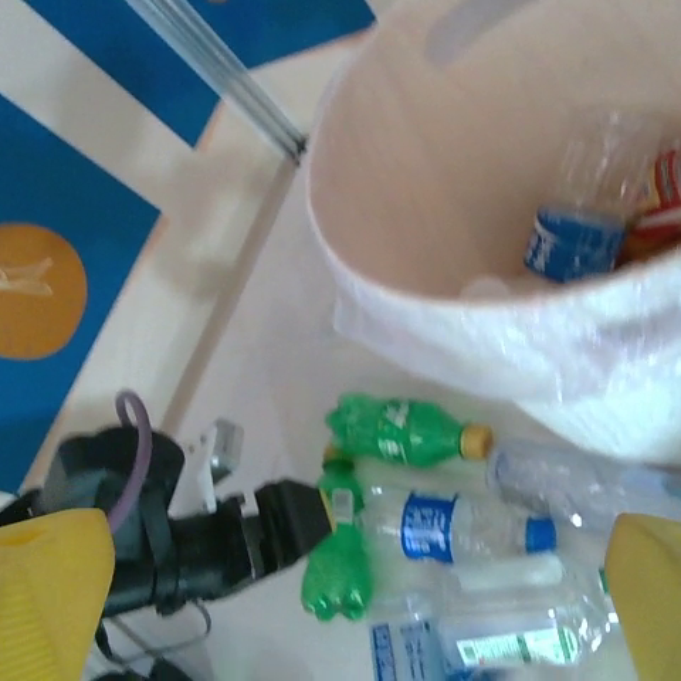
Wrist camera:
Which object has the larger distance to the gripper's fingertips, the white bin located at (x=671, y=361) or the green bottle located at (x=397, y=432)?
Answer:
The green bottle.
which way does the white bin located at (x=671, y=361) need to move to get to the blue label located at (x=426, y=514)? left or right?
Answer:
Left.
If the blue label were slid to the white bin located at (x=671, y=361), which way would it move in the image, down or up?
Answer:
Up.
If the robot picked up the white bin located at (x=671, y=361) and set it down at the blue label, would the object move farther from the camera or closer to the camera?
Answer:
Farther.
